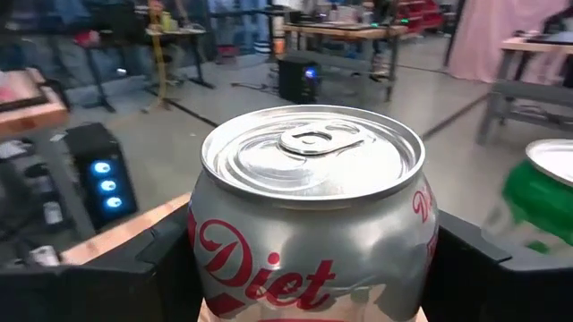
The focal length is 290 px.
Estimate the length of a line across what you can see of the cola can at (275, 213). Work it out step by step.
True span ≈ 6.3 cm
Edges: (189, 213), (436, 213)
Span in the image = 436 − 189 = 247 px
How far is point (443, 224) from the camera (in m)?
0.08
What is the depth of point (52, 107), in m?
1.05
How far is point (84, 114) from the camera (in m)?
3.35
